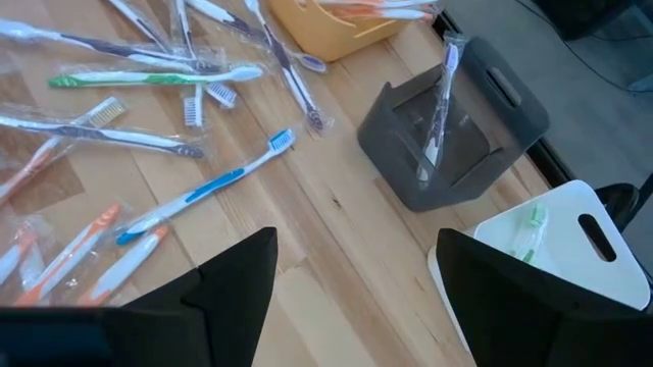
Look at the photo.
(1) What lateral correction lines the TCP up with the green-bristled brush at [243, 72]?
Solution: 9.7 cm left
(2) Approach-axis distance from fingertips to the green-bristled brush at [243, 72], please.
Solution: 26.4 cm
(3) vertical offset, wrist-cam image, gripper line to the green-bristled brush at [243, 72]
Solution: 4.4 cm up
